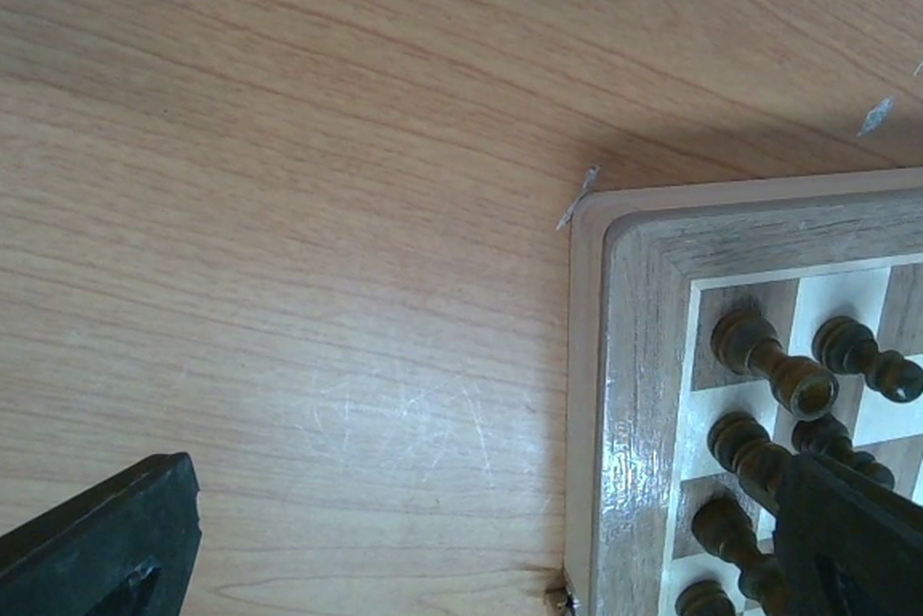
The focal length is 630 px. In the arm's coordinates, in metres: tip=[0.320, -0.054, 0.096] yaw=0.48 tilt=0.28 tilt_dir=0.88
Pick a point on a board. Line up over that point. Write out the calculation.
Board: pixel (893, 249)
Going straight down, the gripper lands at: (409, 300)
Gap right in the picture ~ 0.132 m
Gap up in the picture ~ 0.013 m
Picture right, in the arm's axes = (cos(yaw), sin(yaw)) = (cos(0.48), sin(0.48)) = (0.887, 0.462)
Picture up, in the arm's axes = (-sin(yaw), cos(yaw)) = (-0.462, 0.887)
Move = gap right * picture right + gap up * picture up = 0.132 * (0.887, 0.462) + 0.013 * (-0.462, 0.887) = (0.111, 0.073) m
Goal = tip + move = (0.320, -0.054) + (0.111, 0.073) = (0.431, 0.019) m
Distance to move = sqrt(0.111**2 + 0.073**2) = 0.133 m
Lined up to begin with (within 0.02 m)? 0.133 >= 0.02, so no
